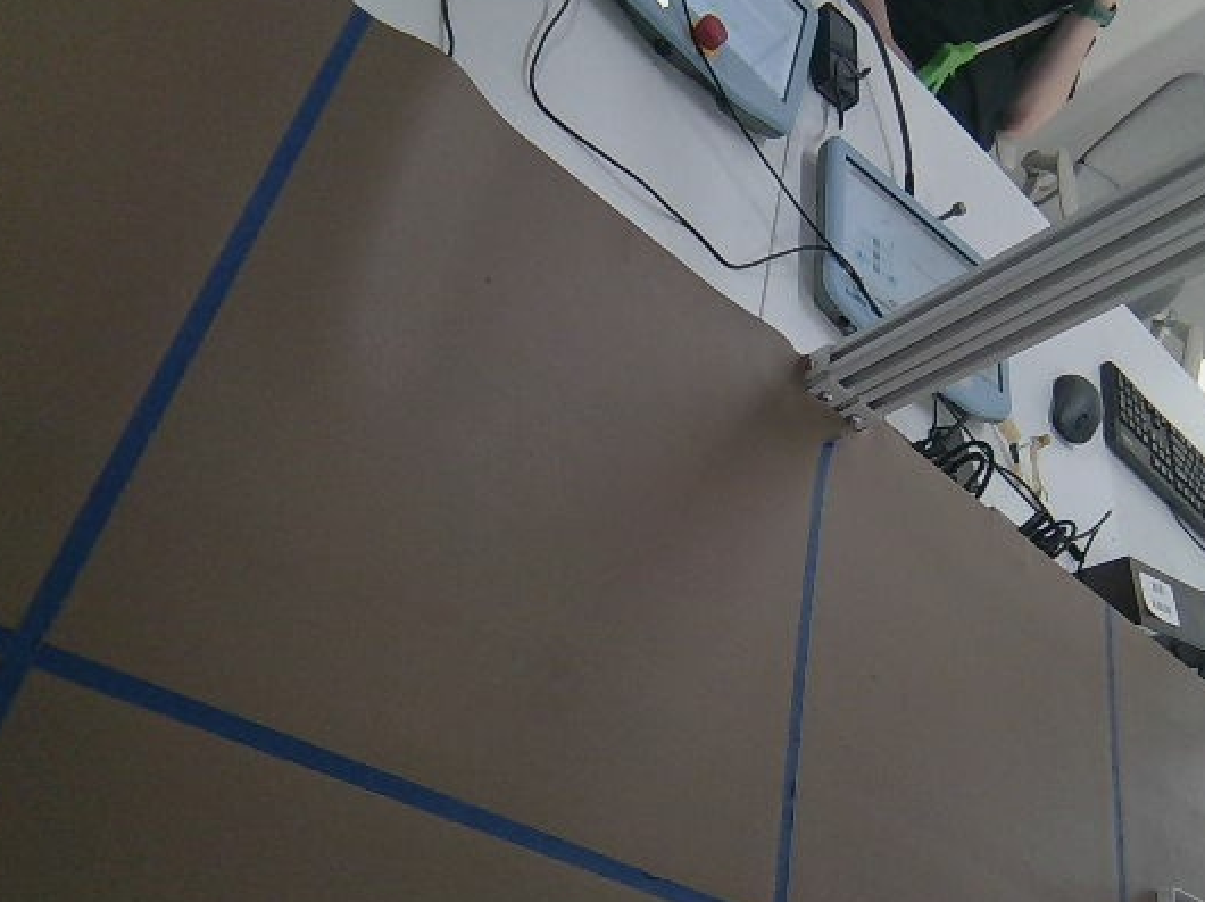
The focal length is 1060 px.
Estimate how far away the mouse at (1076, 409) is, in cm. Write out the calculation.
Actual size ≈ 8.8 cm
Edges: (1076, 376), (1076, 444)
Apparent size = 444 − 376 = 68 px
Depth = focal length × actual size / apparent size = 1060 × 8.8 / 68 = 137.2 cm
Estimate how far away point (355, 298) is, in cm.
52.7
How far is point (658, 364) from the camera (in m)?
0.668
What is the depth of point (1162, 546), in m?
1.403
